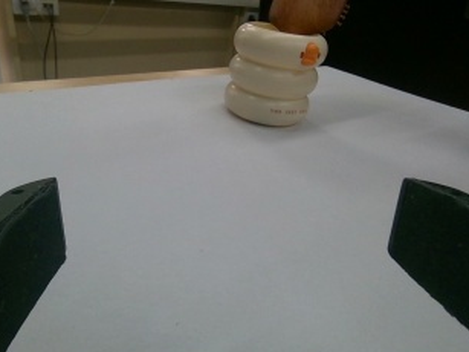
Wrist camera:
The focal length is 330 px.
Measured side to side, is the cup at pixel [275, 74] larger than 3in? Yes or no?
Yes

Distance of the cup at pixel [275, 74] from the lens (inches)? No need to be exact.
14in

